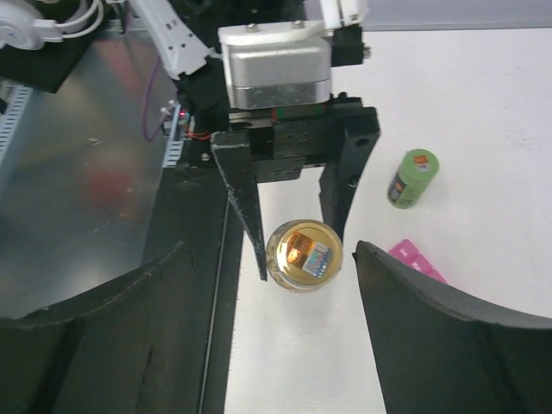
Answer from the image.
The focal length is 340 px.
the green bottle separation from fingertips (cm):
37
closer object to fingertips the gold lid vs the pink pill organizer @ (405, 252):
gold lid
